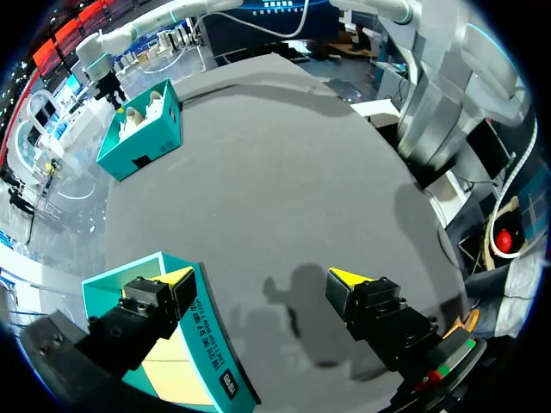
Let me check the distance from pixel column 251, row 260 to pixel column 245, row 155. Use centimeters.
27.9 cm.

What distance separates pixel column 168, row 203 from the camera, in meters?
0.447 m.

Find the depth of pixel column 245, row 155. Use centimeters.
48.4 cm.

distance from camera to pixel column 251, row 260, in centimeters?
36.7 cm.

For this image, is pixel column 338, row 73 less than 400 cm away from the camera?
Yes.

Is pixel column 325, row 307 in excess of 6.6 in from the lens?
Yes.

